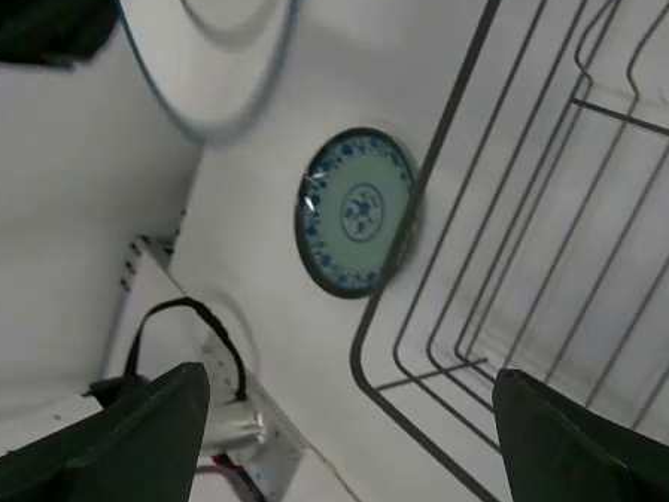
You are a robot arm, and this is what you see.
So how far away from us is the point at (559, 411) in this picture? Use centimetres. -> 10.6
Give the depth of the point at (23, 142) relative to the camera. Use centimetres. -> 72.4
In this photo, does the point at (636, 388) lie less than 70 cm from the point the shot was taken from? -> yes
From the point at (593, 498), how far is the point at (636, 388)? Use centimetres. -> 31.3
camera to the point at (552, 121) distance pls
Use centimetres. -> 41.0
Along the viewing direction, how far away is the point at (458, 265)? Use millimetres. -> 459
